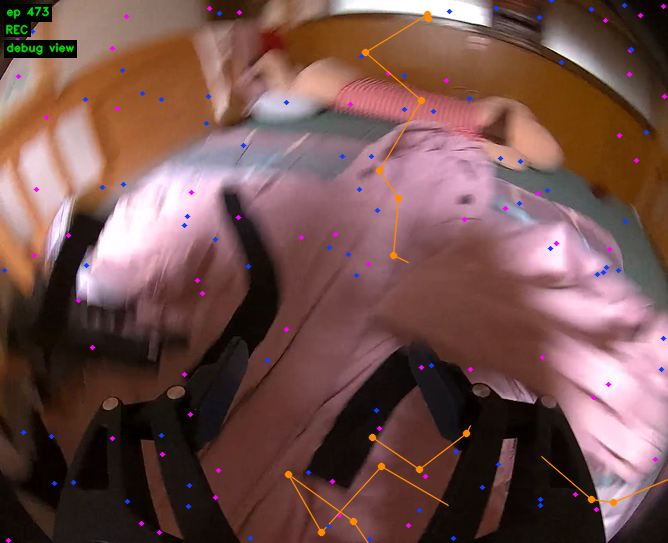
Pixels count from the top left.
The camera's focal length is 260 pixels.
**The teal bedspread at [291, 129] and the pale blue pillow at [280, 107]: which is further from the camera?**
I think the pale blue pillow.

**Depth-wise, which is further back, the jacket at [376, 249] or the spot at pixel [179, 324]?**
The jacket at [376, 249] is more distant.

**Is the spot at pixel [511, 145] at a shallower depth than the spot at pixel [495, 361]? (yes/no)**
no

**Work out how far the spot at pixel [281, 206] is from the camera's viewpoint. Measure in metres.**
Somewhere near 0.390 meters.

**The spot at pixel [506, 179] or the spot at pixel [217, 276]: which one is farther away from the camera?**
The spot at pixel [506, 179] is the farther one.

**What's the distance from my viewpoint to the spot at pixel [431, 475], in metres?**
The spot at pixel [431, 475] sits about 0.155 meters away.

